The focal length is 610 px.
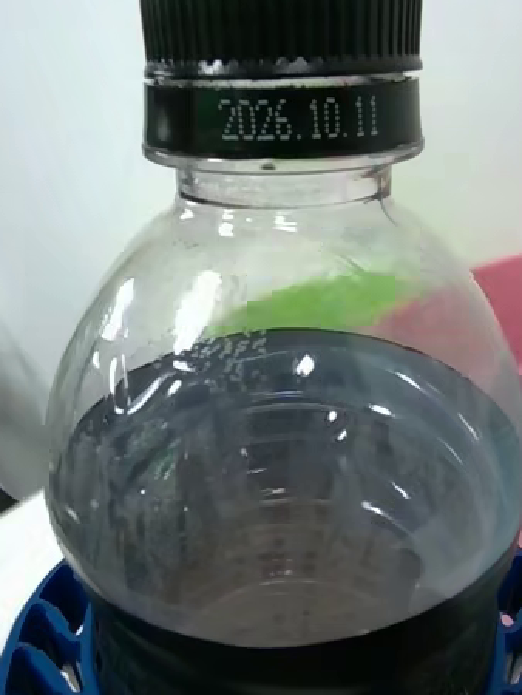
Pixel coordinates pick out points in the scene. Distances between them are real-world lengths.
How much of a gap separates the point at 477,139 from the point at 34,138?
26.63 inches

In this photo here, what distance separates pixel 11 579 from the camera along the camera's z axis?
695mm

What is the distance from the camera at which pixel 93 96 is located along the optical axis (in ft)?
2.296

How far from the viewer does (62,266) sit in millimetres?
972

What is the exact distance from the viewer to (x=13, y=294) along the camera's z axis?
1.231 metres

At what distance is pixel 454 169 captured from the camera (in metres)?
0.398

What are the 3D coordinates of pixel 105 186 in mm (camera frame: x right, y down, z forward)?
(-195, -204, 770)

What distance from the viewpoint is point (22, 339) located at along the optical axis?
4.349 feet

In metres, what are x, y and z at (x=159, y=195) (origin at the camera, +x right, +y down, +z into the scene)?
(-0.114, -0.172, 0.688)

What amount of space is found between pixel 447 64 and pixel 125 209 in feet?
1.580

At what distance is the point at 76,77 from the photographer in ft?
2.326

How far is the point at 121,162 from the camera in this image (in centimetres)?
71.7

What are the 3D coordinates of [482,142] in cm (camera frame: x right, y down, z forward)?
(14.1, -13.0, 37.5)

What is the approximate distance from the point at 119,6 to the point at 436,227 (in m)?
0.402

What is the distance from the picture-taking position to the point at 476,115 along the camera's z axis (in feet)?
1.213
